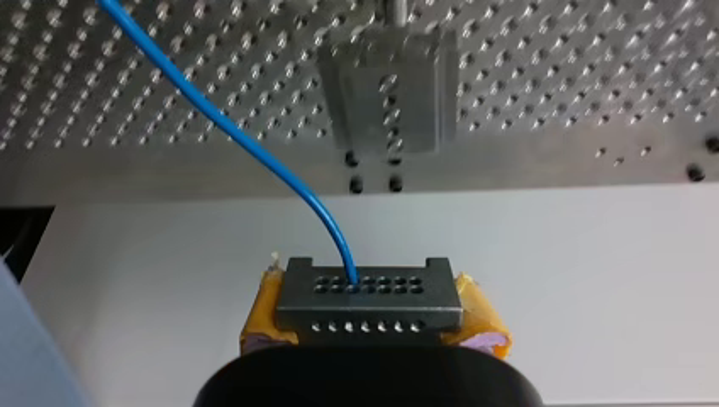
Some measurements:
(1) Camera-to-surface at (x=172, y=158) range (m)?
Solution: 0.362 m
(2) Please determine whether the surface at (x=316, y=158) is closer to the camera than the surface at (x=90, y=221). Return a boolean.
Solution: true
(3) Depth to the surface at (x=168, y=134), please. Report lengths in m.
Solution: 0.343 m
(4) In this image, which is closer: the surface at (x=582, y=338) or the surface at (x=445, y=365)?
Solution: the surface at (x=445, y=365)
